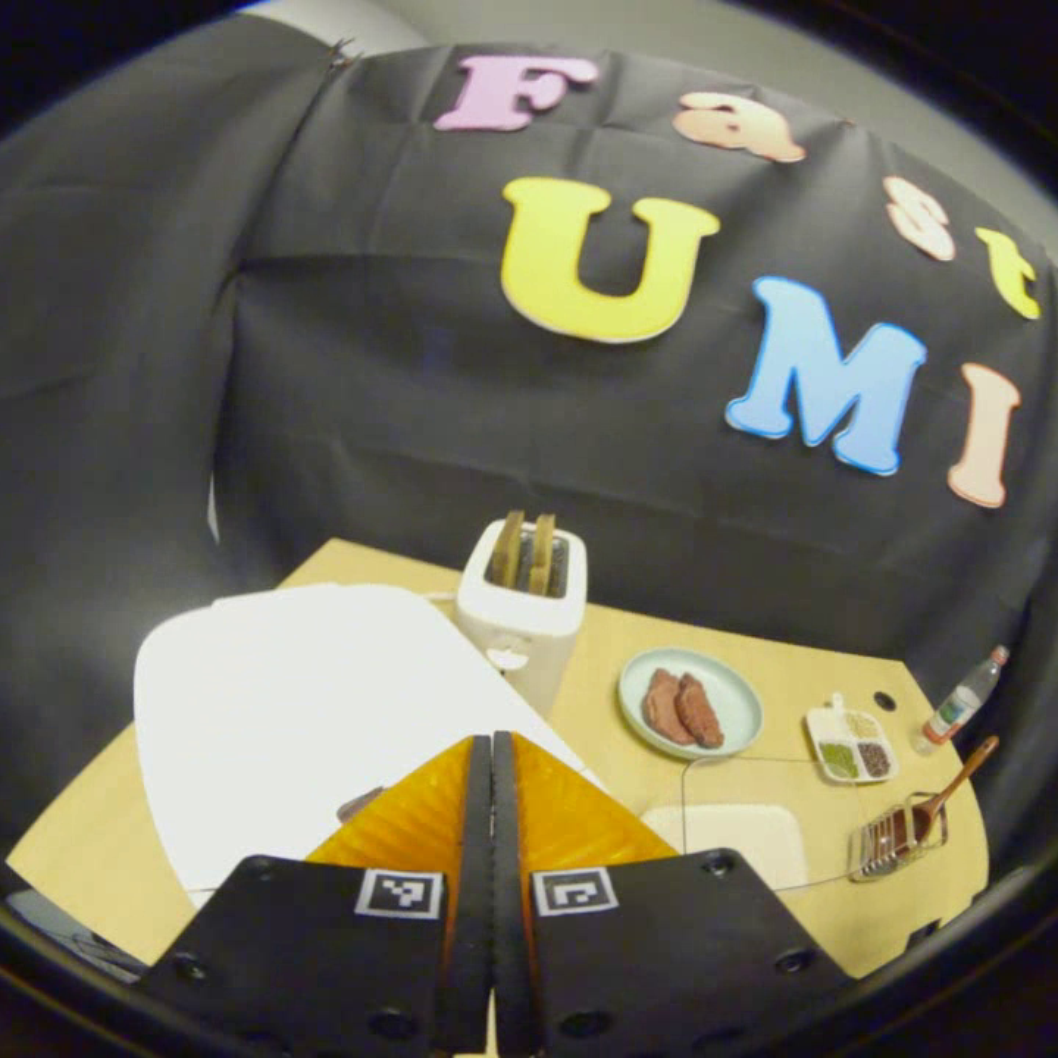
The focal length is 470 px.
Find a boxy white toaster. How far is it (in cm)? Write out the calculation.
Position in the image: (517, 622)
Edge pixels: (458, 588), (577, 631)
Apparent size = √((577 − 458)² + (631 − 588)²) = 127 px
Actual size ≈ 13.4 cm
Depth = focal length × actual size / apparent size = 470 × 13.4 / 127 = 49.6 cm
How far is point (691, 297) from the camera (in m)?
0.61
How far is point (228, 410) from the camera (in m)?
0.82
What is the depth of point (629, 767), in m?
0.47
